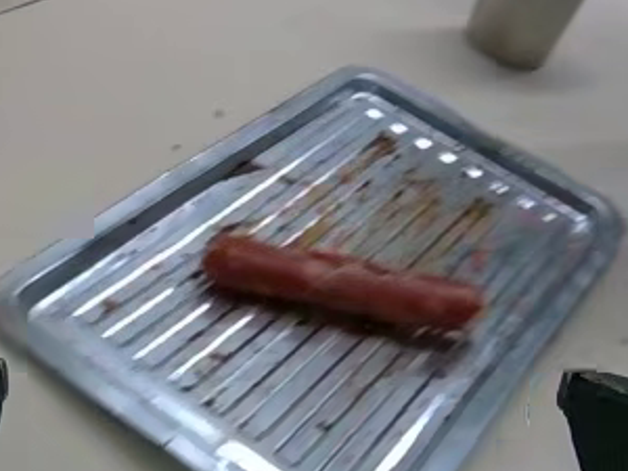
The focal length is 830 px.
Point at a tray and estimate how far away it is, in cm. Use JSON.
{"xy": [333, 423], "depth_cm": 23.9}
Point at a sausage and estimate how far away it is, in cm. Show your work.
Position in the image: (319, 277)
Edge pixels: (203, 255), (478, 312)
Size in pixels = √((478 - 203)² + (312 - 255)²) = 281 px
True size ≈ 9.3 cm
Distance from the camera = focal length × true size / size in pixels = 830 × 9.3 / 281 = 27.5 cm
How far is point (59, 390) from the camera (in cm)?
23.3
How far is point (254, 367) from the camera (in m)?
0.250
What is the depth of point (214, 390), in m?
0.240
